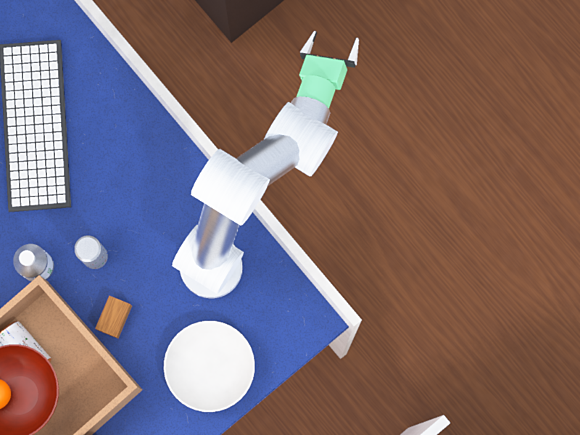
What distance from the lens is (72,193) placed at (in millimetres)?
3573

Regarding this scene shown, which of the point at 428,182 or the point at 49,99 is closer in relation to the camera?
the point at 49,99

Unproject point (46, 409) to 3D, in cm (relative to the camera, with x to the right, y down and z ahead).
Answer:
(-48.7, 38.3, 341.1)

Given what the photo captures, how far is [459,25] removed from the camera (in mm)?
4580

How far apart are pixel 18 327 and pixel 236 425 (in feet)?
3.58

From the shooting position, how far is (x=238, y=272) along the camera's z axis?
3.51m

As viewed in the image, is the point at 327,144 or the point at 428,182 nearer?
the point at 327,144

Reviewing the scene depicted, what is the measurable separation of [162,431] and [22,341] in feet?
1.11

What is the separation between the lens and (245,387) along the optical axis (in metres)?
3.48

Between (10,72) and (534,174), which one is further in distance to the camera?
(534,174)

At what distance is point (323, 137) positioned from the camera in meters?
3.13

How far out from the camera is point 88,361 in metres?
3.52

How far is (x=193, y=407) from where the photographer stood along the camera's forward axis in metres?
3.47

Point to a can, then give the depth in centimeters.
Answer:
[90, 252], 342.0 centimeters

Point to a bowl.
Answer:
[209,366]

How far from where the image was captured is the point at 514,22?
15.031 feet

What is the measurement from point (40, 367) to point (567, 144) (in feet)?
5.67

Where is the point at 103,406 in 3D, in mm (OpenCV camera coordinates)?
(-383, 387, 3505)

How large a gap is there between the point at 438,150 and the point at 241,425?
89.4cm
